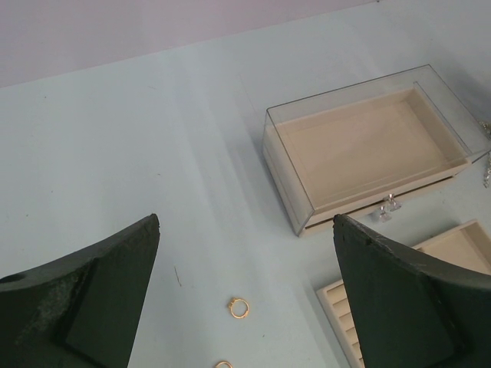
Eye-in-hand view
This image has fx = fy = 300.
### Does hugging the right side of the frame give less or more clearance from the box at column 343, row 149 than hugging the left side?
Less.

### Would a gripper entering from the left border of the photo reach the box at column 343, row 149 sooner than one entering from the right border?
No.

